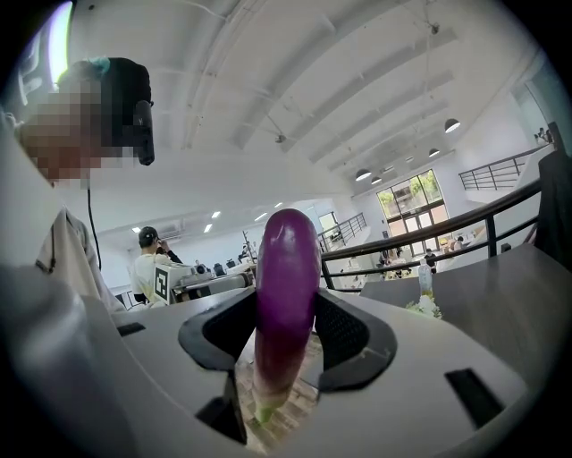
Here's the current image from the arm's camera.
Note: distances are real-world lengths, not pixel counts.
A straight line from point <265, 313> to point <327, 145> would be 4.46 m long.
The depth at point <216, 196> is 2.19 m.
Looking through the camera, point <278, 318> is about 0.09 m away.
